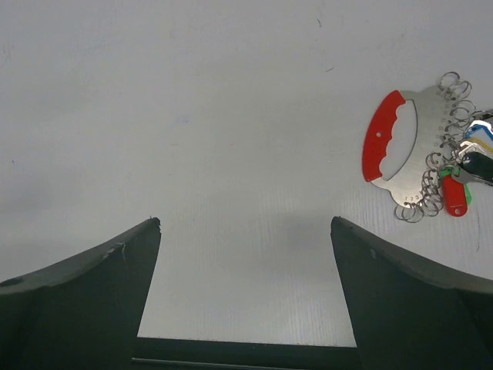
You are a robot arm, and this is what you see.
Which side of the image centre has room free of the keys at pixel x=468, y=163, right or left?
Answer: left
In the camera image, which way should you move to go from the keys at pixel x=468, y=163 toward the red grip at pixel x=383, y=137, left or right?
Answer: left
